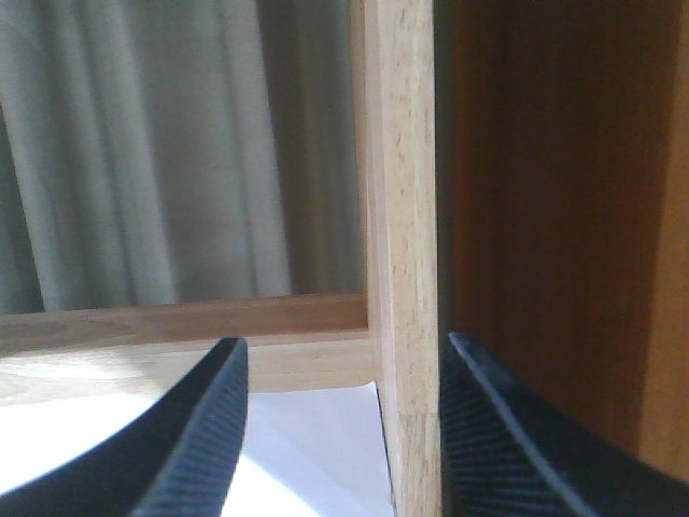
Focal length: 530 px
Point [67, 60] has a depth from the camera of 53 centimeters.
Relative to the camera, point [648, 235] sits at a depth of 28 centimeters.
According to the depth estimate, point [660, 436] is 29 centimeters from the camera.
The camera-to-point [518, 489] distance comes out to 7 centimeters.
